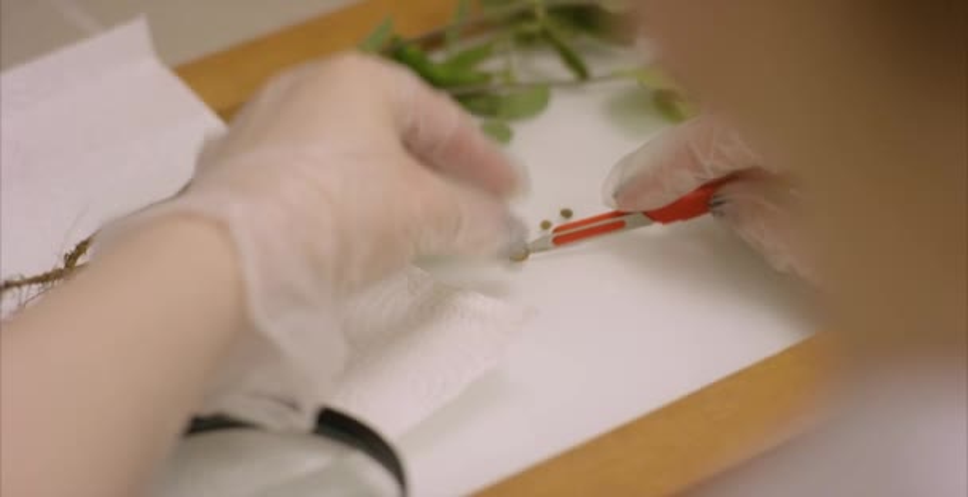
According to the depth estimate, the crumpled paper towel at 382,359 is 61.4 cm from the camera.
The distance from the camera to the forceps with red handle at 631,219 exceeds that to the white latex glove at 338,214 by 16.4 cm.
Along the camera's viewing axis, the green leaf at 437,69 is 74.8 cm out.
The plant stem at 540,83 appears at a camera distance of 76.1 cm.
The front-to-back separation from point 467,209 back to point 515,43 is 24.8 cm.
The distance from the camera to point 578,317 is 65.6 cm.
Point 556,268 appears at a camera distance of 67.6 cm.
